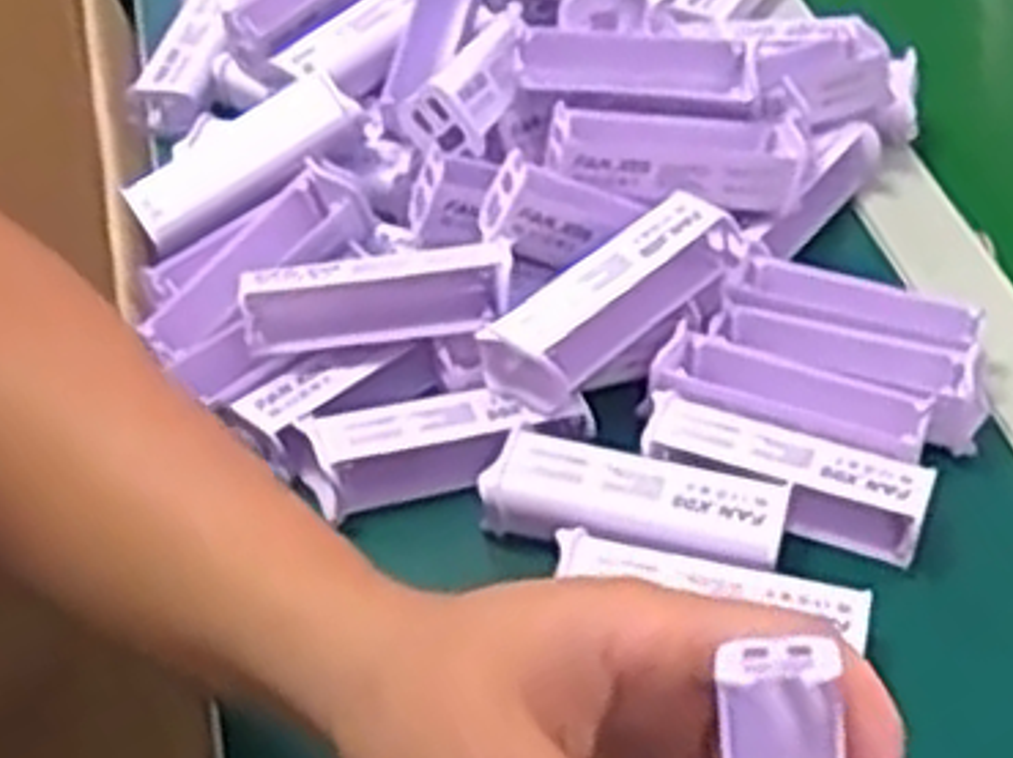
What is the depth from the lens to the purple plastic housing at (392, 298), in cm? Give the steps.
Edges: (242, 316), (509, 282)
Actual span across the line of sight ≈ 9.9 cm
Span in the image = √((509 − 242)² + (316 − 282)²) = 269 px
Focal length ≈ 1590 px
Depth = focal length × actual span ÷ span in the image = 1590 × 9.9 ÷ 269 = 58.5 cm
